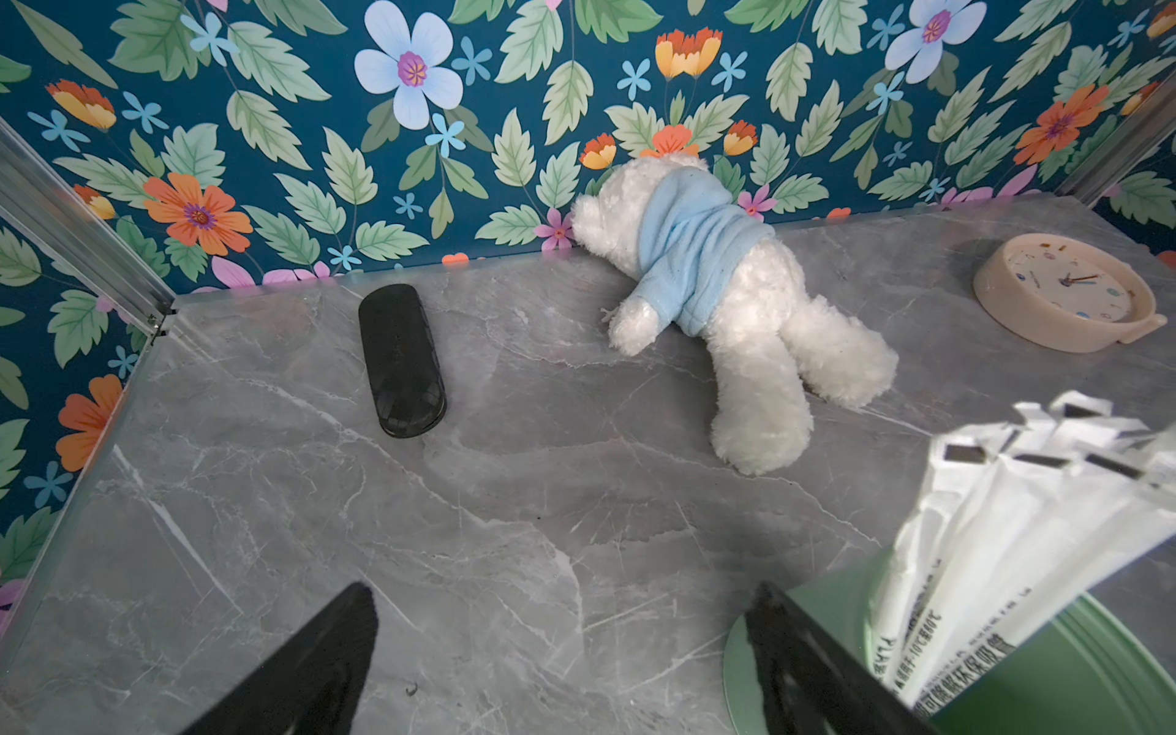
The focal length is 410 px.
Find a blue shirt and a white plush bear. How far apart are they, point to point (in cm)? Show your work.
Blue shirt: pixel (696, 236), depth ≈ 34.6 cm
White plush bear: pixel (757, 356), depth ≈ 32.9 cm
Offset across the image ≈ 10.5 cm
Depth offset = 34.6 - 32.9 = 1.7 cm
Total distance = sqrt(offset across the image^2 + depth offset^2) = sqrt(10.5^2 + 1.7^2) = 10.6 cm
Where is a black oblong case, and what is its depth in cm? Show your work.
Location: (394, 325)
Edge pixels: (367, 368), (435, 353)
Apparent span = sqrt((435 - 367)^2 + (368 - 353)^2) = 70 px
True span ≈ 6.0 cm
Distance = focal length * true span / apparent span = 410 * 6.0 / 70 = 35.1 cm
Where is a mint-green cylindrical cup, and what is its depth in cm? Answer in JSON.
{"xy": [1043, 687], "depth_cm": 16.6}
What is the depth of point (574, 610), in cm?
28.9
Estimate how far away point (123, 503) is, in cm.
33.7
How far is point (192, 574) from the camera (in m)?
0.306
